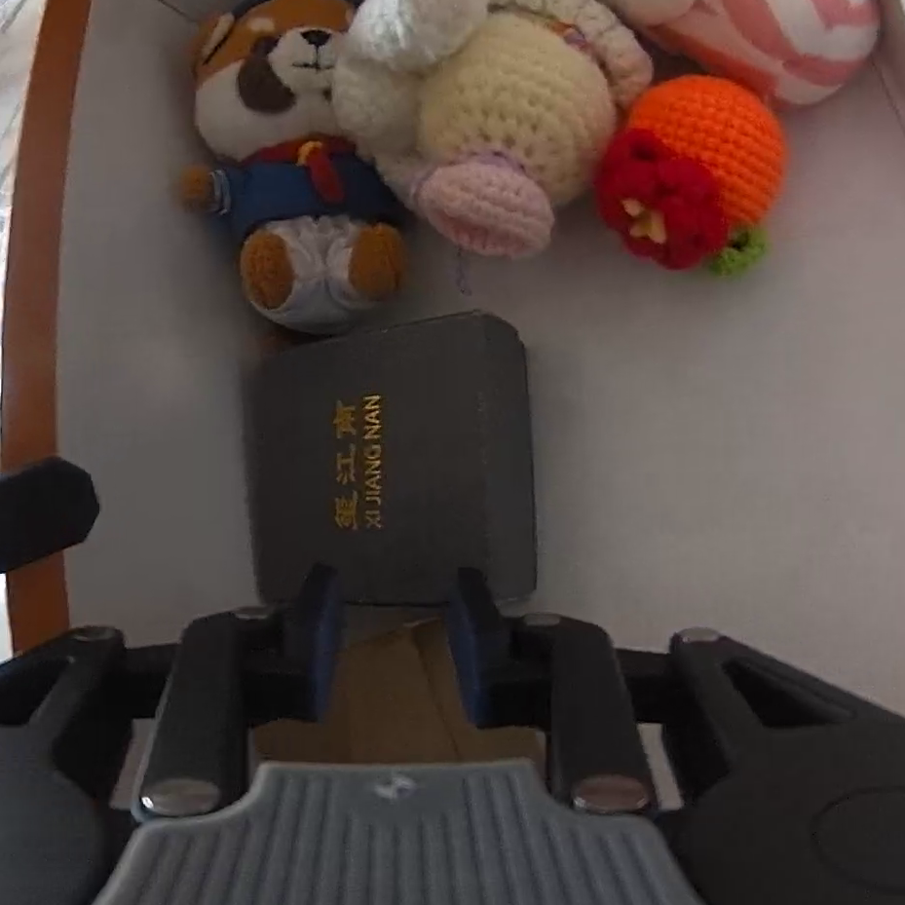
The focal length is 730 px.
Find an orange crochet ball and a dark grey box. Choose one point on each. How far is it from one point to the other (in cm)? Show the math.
Orange crochet ball: at (711, 122), depth ~ 14.5 cm
Dark grey box: at (387, 443), depth ~ 18.7 cm
Difference in the image plane ~ 10.4 cm
Depth difference = 18.7 - 14.5 = 4.2 cm
Straight-line distance = sqrt(difference in the image plane**2 + depth difference**2) = sqrt(10.4**2 + 4.2**2) = 11.2 cm
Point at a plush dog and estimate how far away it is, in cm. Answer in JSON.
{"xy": [311, 214], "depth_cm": 20.2}
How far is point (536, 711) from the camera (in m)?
0.089
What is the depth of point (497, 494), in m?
0.174
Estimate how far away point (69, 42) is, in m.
0.185
